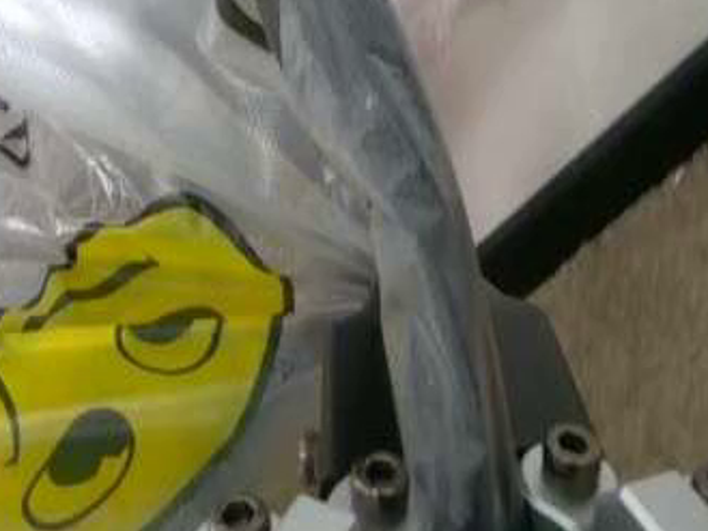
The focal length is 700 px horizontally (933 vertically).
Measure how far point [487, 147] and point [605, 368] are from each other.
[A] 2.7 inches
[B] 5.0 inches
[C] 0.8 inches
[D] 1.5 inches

B

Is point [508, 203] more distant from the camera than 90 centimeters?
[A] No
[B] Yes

A

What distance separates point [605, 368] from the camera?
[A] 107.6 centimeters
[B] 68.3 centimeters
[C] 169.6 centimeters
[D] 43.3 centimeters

D

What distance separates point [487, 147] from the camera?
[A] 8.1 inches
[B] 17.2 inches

B

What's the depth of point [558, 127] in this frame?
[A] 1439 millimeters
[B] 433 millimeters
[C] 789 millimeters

B

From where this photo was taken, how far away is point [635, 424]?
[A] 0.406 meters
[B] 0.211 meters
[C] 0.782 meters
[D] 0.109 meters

A

